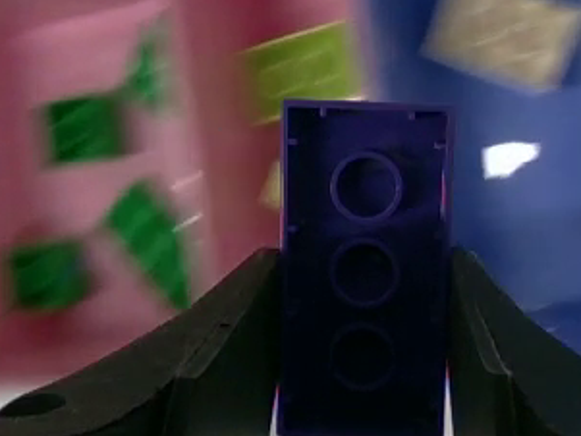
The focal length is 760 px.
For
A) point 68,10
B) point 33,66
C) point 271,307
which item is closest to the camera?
point 271,307

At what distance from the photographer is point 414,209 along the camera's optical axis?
136mm

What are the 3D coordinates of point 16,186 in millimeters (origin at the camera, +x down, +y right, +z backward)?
(-16, -135, -396)

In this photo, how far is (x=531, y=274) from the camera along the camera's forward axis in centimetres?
29.7

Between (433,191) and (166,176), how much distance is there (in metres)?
0.251

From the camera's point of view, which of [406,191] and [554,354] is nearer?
[554,354]

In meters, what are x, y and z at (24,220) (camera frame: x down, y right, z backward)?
(0.001, -0.131, -0.398)

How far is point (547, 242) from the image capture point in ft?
0.960

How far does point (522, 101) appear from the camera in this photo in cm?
28.9

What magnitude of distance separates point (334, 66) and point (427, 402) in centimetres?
19.2

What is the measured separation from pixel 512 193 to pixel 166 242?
0.161 meters

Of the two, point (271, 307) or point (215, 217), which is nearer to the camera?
point (271, 307)

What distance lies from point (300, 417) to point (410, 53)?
17.1 cm

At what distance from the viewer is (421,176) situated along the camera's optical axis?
136mm

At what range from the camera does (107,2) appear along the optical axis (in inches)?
14.14

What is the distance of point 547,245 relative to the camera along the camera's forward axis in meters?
0.293

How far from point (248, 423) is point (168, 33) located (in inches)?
7.60

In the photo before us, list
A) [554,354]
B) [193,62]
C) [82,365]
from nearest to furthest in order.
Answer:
[554,354]
[193,62]
[82,365]

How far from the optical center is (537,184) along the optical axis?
0.955 feet

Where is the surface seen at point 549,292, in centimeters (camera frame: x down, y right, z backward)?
(3.0, 10.3, -29.5)

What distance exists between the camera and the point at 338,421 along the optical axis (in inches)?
5.39

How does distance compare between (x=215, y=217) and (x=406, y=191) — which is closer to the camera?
(x=406, y=191)

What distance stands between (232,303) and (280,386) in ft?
0.094
